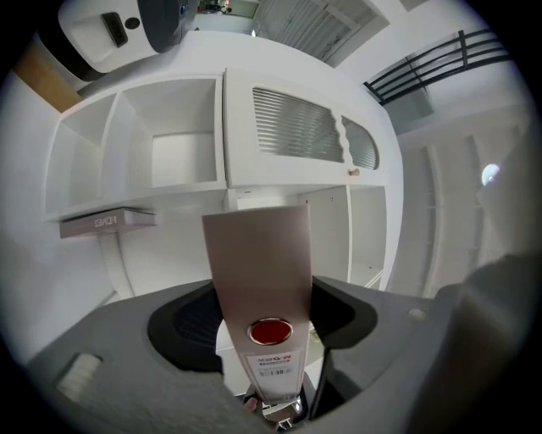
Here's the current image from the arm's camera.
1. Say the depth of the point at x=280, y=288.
Around 0.073 metres
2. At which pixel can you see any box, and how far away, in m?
x=257, y=264, 0.071 metres
